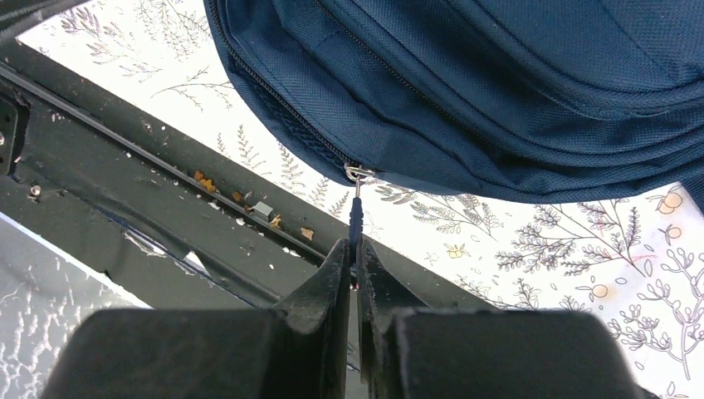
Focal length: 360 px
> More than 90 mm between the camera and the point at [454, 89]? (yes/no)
Yes
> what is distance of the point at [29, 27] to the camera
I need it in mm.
Maybe 144 mm.
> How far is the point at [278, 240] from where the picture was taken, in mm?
Depth: 286 mm.
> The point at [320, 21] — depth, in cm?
The camera is 16.2 cm from the point at [320, 21].
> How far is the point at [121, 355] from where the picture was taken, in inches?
The depth is 1.3 in.
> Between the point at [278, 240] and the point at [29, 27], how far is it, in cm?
Somewhere around 18.8 cm.
